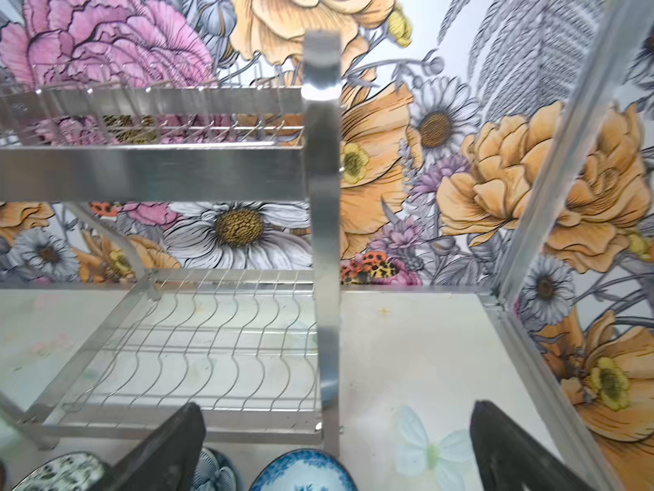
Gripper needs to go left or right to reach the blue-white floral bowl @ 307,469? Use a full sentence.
Relative to my fingers, the blue-white floral bowl @ 307,469 is on my left.

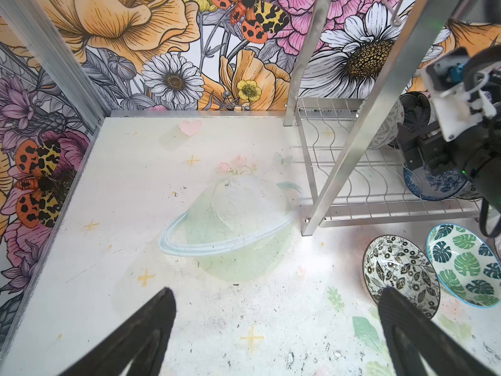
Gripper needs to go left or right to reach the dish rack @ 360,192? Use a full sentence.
Relative to my fingers, the dish rack @ 360,192 is on my right.

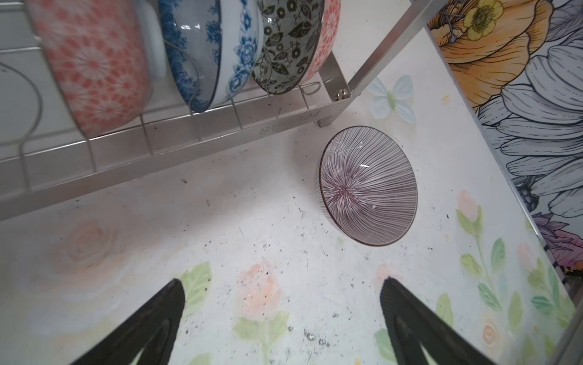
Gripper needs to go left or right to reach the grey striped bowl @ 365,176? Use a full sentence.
Relative to my fingers, the grey striped bowl @ 365,176 is on my right.

